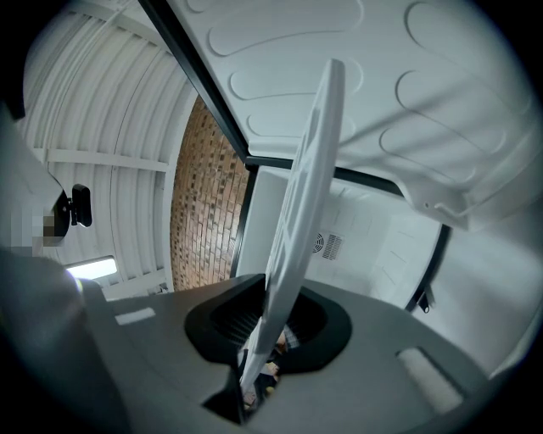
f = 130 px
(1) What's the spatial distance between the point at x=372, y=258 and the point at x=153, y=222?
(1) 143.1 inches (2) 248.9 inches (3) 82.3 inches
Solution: 3
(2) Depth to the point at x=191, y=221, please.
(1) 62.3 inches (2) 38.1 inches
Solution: 2
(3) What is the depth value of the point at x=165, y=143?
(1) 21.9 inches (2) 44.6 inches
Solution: 2
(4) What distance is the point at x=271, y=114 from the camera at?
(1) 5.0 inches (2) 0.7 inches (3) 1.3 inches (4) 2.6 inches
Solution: 1
